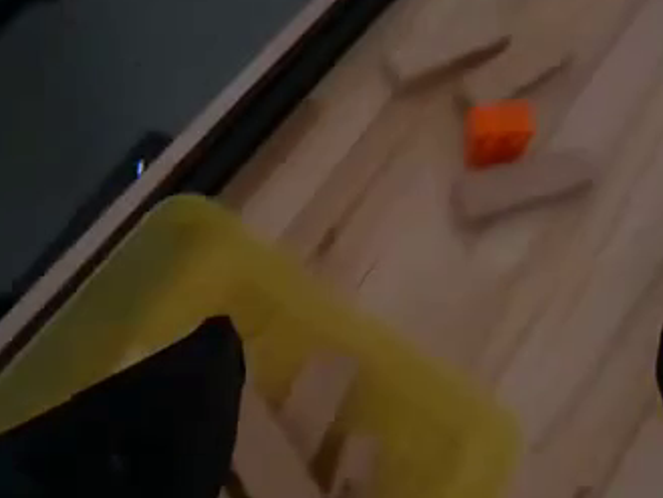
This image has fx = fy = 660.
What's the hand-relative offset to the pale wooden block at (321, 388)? 49 mm left, 112 mm down, 165 mm forward
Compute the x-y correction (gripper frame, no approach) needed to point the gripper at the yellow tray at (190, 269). 117 mm left, 69 mm down
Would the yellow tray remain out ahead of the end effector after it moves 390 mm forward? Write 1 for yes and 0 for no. 0
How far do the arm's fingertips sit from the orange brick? ~258 mm
